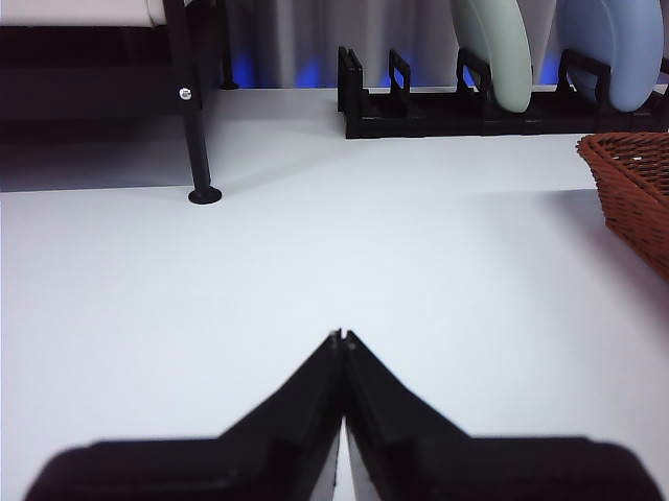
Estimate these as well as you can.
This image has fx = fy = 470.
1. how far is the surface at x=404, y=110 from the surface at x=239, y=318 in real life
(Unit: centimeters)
Around 38.0 centimetres.
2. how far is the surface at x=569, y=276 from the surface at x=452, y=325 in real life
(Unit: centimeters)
Around 10.8 centimetres.
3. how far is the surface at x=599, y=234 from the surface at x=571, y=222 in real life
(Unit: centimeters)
Around 2.4 centimetres.
